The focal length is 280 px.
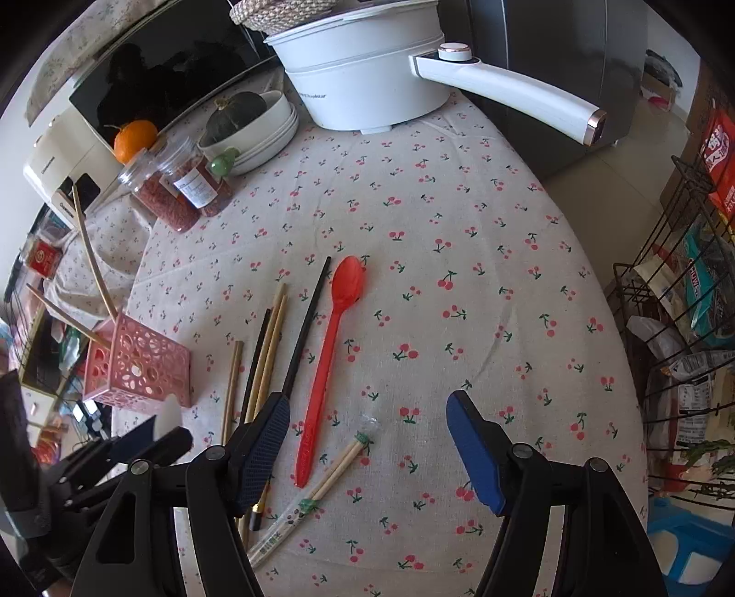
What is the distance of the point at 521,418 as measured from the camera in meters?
0.161

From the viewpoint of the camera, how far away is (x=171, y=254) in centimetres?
33.9

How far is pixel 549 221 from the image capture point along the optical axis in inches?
8.24

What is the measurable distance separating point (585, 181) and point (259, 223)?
81.8cm

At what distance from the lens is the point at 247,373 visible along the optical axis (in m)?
0.232

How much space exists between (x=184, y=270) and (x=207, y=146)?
7.43 inches

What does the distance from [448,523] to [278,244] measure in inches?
11.49

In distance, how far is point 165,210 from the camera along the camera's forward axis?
30.1cm

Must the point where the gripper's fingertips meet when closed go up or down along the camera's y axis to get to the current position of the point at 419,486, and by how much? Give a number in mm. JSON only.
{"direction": "down", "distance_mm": 71}

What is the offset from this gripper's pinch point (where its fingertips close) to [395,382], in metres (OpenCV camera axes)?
(0.017, 0.005, 0.067)

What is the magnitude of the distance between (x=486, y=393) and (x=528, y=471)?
11.4 cm

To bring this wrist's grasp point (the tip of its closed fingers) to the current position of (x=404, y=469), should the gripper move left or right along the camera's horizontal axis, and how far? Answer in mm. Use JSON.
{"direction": "right", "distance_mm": 22}

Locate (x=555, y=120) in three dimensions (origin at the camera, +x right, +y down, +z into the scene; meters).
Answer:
(0.154, -0.169, 0.151)

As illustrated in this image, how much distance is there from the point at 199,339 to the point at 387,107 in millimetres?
347

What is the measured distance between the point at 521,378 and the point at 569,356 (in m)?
0.042

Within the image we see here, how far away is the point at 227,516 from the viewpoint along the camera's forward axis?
49mm

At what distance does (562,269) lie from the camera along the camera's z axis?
189mm

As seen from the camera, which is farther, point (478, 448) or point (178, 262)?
point (178, 262)

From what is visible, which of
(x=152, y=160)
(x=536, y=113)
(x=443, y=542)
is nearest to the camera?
(x=443, y=542)

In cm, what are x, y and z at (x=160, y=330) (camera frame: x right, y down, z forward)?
(-26.5, 0.9, 28.8)

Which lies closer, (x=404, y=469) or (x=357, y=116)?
(x=404, y=469)

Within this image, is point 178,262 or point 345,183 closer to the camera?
point 345,183

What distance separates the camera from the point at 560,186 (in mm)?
553

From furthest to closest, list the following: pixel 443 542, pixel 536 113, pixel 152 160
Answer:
pixel 152 160
pixel 536 113
pixel 443 542

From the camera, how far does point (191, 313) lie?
0.281 meters

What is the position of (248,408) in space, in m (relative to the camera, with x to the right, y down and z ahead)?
(-0.100, 0.071, 0.212)

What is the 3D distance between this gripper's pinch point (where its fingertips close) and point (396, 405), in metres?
0.066
